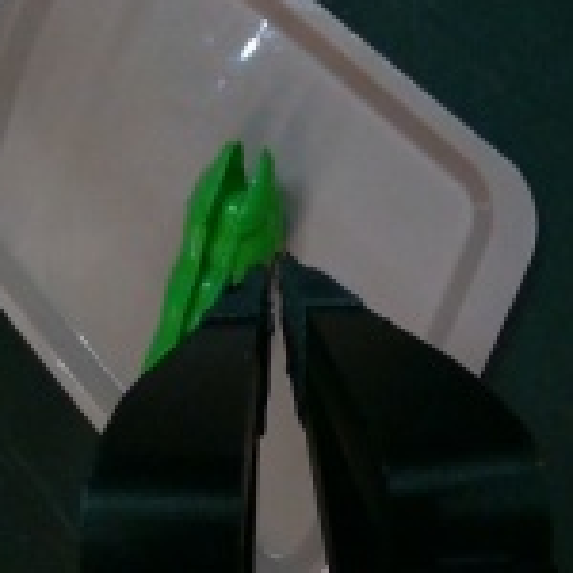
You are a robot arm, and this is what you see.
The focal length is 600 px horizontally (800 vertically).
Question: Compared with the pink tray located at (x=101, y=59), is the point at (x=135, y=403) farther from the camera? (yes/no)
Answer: No

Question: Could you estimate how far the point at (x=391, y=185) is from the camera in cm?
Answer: Approx. 21.1 cm

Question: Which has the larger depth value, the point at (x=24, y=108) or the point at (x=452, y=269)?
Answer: The point at (x=24, y=108)

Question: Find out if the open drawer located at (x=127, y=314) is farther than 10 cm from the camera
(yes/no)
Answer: I can't spot any open drawer.

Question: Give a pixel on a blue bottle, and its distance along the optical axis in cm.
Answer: I don't see any blue bottle in this image.

